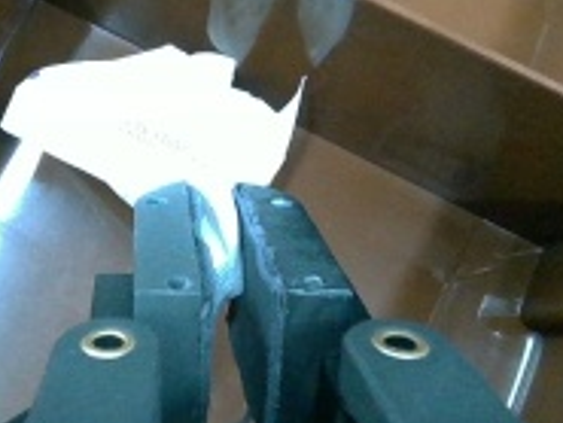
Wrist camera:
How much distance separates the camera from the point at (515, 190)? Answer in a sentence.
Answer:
The range from the camera to the point at (515, 190) is 12.6 cm.
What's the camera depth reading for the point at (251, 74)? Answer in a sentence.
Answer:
Along the camera's viewing axis, the point at (251, 74) is 10.8 cm out.
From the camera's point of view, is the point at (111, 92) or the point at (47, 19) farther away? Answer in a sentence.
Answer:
Of the two, the point at (47, 19) and the point at (111, 92), the farther is the point at (47, 19).
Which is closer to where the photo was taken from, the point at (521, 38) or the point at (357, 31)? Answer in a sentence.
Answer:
When the point at (521, 38) and the point at (357, 31) are compared by distance to the camera, the closer is the point at (357, 31).
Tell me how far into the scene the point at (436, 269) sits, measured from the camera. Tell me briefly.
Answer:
The depth of the point at (436, 269) is 13.8 cm.
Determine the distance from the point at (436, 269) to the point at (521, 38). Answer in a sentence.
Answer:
Taking depth into account, the point at (436, 269) and the point at (521, 38) are 5.6 cm apart.
